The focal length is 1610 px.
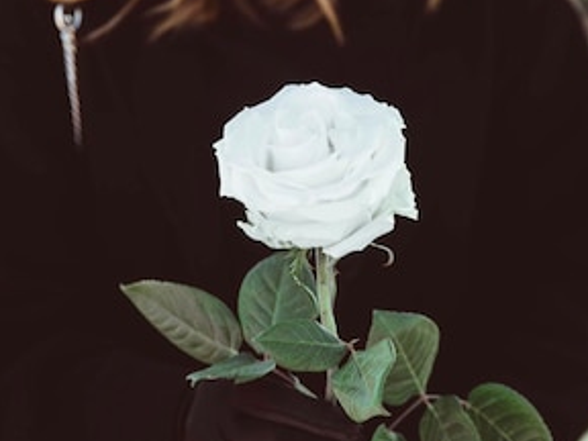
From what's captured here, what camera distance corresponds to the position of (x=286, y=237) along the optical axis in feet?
4.47

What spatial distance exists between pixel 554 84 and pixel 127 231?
55 centimetres

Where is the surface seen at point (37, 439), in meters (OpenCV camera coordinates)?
(-0.29, 0.25, 1.85)

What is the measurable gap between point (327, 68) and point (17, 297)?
0.45 metres

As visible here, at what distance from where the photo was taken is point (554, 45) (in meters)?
1.97

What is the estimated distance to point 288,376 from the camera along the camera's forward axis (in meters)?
1.56

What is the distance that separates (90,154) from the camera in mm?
1897

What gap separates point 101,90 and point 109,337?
0.97 ft

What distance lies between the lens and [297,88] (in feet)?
4.58

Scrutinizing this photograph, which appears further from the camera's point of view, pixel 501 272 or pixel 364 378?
pixel 501 272

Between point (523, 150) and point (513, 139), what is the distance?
2 centimetres

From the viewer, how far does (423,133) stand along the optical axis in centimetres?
190

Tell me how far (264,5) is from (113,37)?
19 centimetres

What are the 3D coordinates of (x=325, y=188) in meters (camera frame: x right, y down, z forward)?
(0.03, -0.03, 1.33)

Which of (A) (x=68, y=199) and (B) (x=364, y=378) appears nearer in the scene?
(B) (x=364, y=378)

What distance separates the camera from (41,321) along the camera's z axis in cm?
188

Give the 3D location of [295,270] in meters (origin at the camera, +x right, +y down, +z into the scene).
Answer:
(0.00, 0.04, 1.43)

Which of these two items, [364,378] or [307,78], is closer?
[364,378]

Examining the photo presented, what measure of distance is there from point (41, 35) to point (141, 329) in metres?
0.37

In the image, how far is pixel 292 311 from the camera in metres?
1.43

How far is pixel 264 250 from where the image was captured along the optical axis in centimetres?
186
